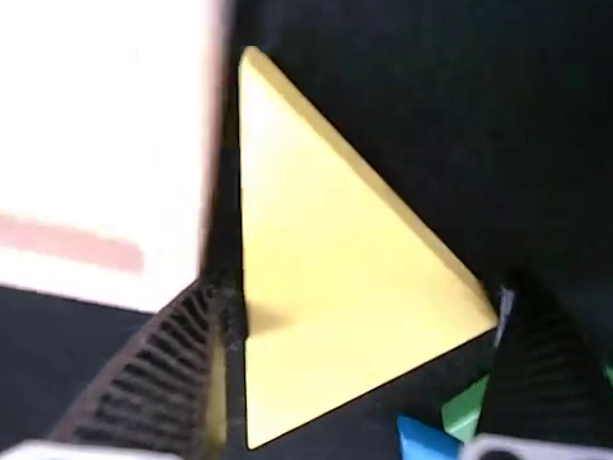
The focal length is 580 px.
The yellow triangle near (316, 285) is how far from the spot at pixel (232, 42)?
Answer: 5 centimeters.
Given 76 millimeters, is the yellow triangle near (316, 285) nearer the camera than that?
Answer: No.
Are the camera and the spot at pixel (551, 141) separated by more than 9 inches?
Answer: No.
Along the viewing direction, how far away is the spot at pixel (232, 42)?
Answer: 9 centimeters.
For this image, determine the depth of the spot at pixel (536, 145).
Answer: 10 centimeters.
